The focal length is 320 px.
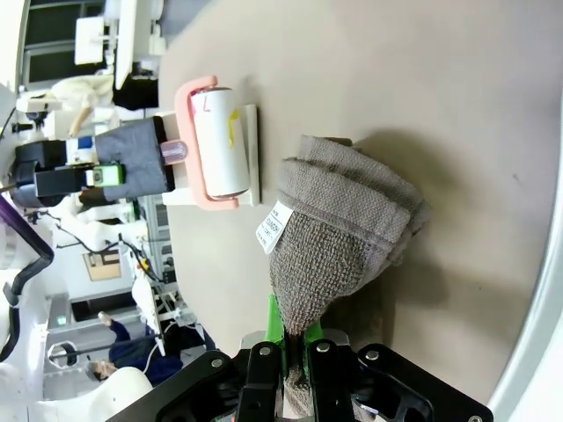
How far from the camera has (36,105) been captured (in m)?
0.319

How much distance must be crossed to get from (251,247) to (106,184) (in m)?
0.187

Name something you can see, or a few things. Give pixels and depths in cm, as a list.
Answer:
- towel (339,238): 11.8 cm

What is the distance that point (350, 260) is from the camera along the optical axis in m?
0.117

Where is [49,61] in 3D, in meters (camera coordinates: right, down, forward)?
(-3.735, -2.510, 3.749)

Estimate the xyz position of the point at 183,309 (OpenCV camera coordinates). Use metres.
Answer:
(-0.681, 0.640, 2.097)

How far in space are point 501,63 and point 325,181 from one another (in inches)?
4.39

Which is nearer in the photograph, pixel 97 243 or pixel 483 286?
pixel 483 286

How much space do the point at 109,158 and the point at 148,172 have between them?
56 millimetres

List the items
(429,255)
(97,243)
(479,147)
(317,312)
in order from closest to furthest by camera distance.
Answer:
(317,312)
(479,147)
(429,255)
(97,243)

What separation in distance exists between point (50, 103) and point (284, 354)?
44.8 cm

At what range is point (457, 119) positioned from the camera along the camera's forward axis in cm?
14.9

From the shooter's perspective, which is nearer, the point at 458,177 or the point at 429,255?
the point at 458,177

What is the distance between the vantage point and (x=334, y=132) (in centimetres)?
23.2

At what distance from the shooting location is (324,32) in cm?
21.9

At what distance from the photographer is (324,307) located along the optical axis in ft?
0.382

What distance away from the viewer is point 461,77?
0.462 feet

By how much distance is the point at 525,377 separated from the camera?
0.113 metres
